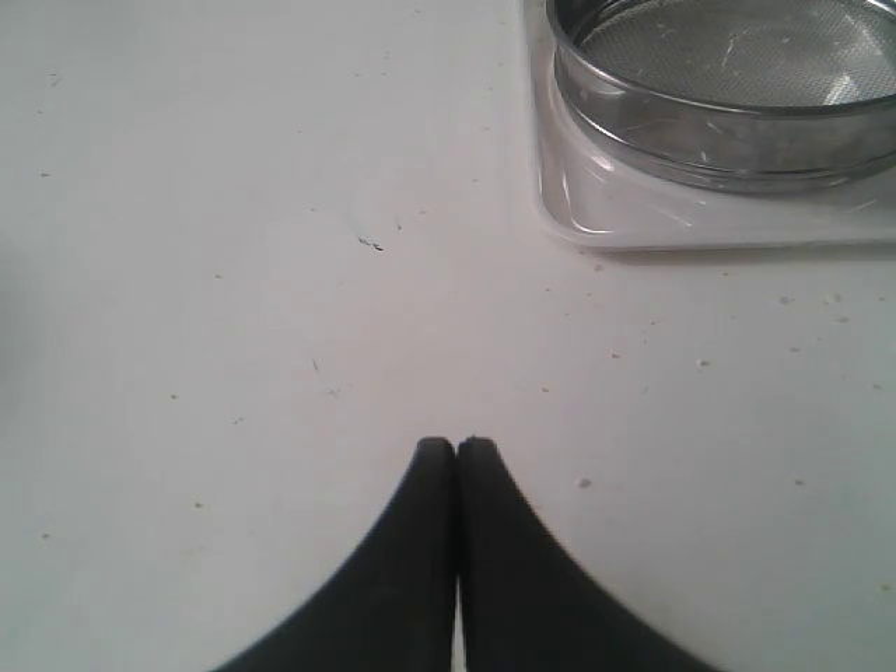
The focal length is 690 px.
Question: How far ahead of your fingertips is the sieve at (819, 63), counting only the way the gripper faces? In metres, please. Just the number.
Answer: 0.297

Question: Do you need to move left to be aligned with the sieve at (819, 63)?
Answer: no

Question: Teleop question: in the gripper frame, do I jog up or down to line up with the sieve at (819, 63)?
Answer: up

